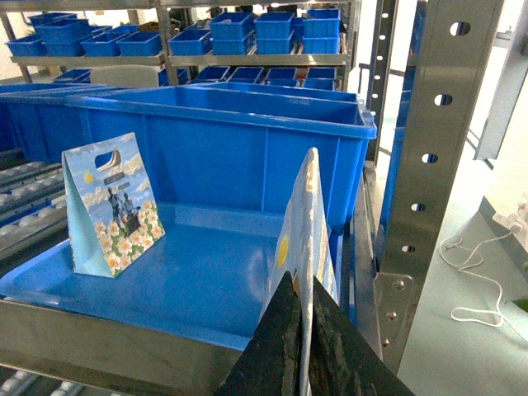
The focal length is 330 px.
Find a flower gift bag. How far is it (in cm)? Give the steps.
Location: (114, 223)
Edges: (90, 144), (124, 269)
Size in pixels = √((124 - 90)² + (269 - 144)²) = 130 px
Physical size ≈ 15.3 cm
Distance from the camera = focal length · physical size / size in pixels = 330 · 15.3 / 130 = 38.8 cm
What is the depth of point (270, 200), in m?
0.50
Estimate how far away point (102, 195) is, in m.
0.38
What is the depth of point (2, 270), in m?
0.41
